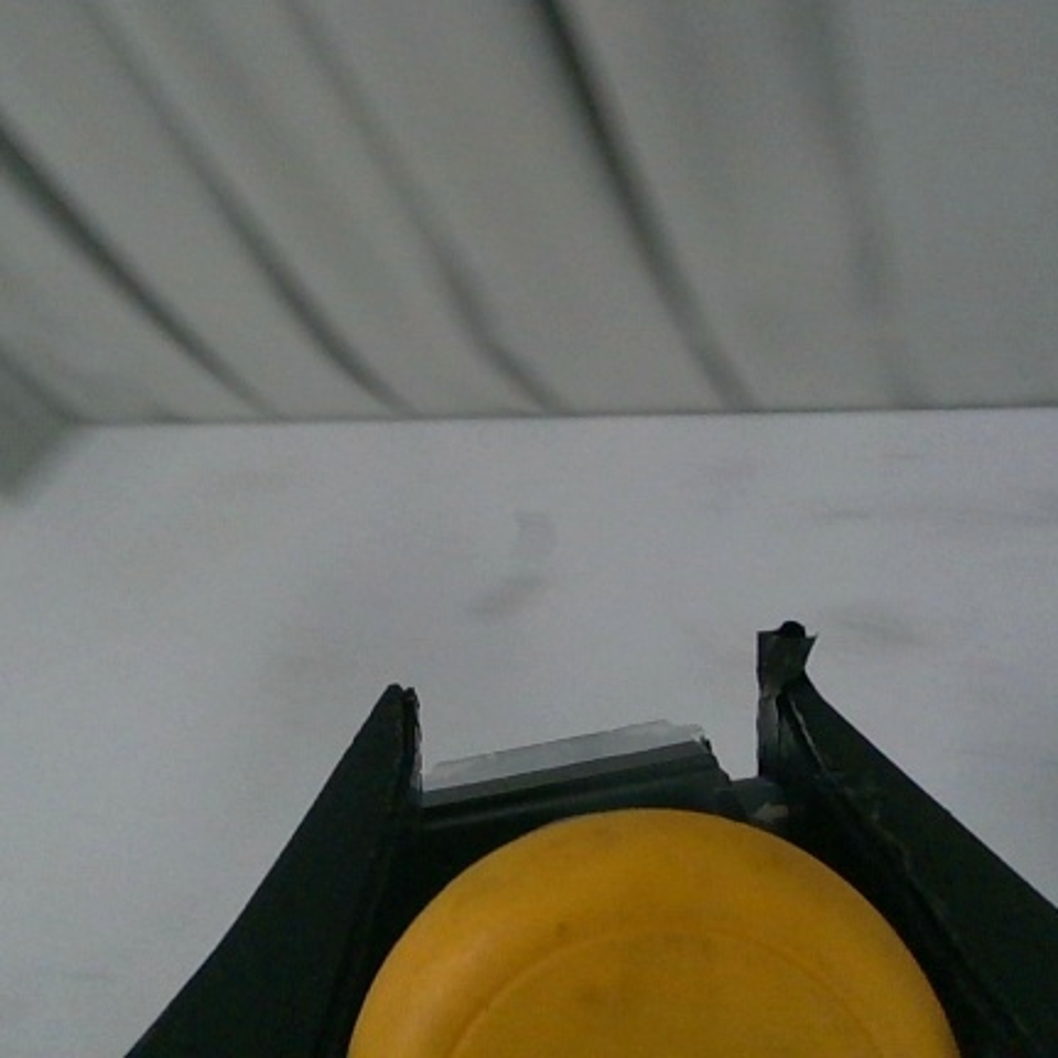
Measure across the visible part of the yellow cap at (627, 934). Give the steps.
Real size ≈ 3.3 cm
Edge pixels: (406, 934), (894, 934)
Size in the image = 894 − 406 = 488 px
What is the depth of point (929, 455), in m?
0.437
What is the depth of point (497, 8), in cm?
35.5
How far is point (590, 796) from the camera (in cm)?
8.6
